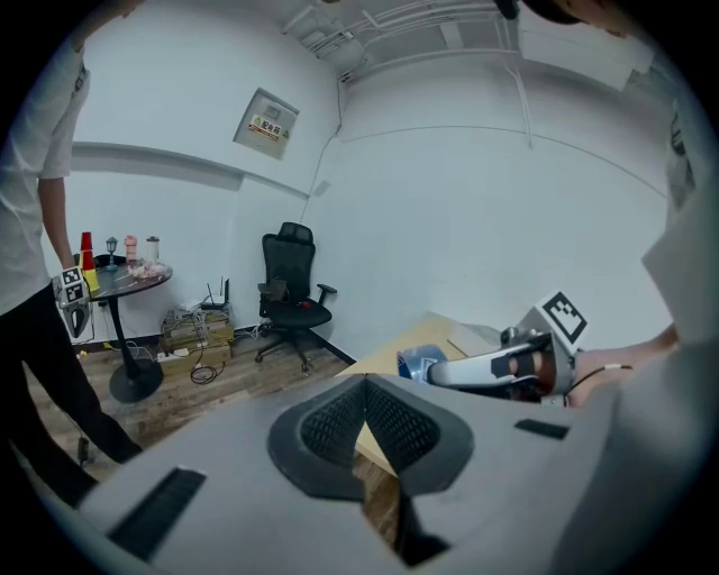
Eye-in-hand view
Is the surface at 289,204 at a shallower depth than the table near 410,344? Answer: nope
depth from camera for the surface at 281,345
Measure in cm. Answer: 155.2 centimetres
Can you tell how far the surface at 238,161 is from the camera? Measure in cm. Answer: 98.1 centimetres
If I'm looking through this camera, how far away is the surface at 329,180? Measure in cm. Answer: 157.7 centimetres
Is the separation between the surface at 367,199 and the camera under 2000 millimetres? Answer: yep
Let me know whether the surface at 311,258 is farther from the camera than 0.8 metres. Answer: yep
